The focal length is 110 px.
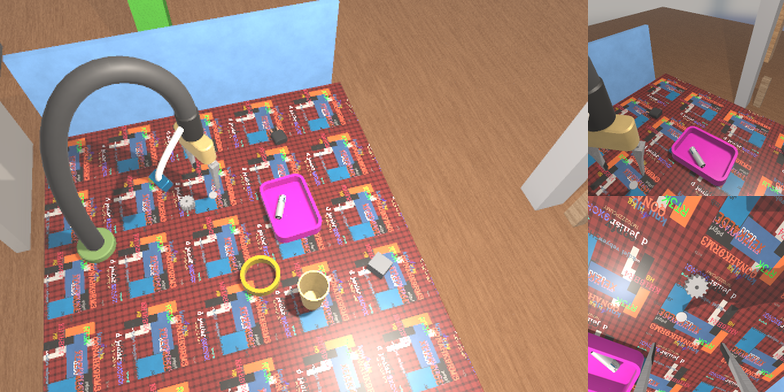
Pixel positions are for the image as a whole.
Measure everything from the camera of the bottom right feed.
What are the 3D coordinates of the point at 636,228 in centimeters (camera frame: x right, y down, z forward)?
(-7.8, -10.2, 17.0)

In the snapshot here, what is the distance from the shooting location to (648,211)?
0.540 ft

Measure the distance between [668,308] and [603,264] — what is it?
0.445 feet

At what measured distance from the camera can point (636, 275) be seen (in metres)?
0.192

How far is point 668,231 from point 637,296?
0.123m

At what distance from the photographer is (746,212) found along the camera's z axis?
181 millimetres

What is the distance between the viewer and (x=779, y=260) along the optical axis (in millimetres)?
211

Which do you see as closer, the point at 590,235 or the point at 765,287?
the point at 590,235

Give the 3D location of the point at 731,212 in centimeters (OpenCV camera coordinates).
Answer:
(6.8, -12.3, 17.9)

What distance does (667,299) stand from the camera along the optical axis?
21.2 centimetres

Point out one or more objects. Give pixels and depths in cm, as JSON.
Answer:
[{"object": "gear", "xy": [694, 283], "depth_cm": 18.4}, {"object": "battery", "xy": [607, 361], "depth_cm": 22.1}, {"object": "coin", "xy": [681, 316], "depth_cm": 22.4}]

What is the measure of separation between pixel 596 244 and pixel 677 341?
23.5 centimetres

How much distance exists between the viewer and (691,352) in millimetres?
258

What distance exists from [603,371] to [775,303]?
1.314 feet

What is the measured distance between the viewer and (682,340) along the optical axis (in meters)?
0.245

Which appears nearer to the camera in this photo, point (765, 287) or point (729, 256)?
point (729, 256)

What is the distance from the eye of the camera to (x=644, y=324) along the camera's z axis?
0.224m
